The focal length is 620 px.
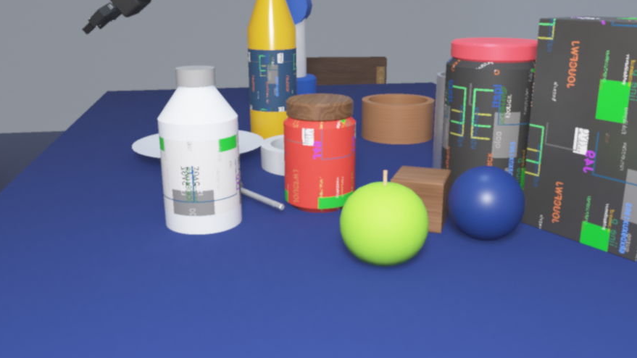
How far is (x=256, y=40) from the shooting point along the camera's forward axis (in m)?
0.748

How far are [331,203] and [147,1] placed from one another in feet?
2.445

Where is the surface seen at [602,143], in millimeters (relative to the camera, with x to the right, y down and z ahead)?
(201, -25, 441)

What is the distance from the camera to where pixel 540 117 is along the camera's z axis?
0.479m

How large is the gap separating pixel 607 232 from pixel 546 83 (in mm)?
118

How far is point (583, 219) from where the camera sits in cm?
46.4

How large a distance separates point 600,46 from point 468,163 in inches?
5.96

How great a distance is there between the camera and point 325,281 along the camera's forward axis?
0.410 m

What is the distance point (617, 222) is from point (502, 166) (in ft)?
0.380

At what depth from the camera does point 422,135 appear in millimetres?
779

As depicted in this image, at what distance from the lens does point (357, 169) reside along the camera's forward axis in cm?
66.4

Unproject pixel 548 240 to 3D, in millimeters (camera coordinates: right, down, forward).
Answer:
(175, 47, 474)

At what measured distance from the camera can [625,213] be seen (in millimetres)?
436

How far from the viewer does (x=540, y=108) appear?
47.8 cm

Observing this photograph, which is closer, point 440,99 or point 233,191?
point 233,191

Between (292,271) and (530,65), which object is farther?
(530,65)

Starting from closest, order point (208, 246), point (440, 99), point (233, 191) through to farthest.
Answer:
point (208, 246), point (233, 191), point (440, 99)
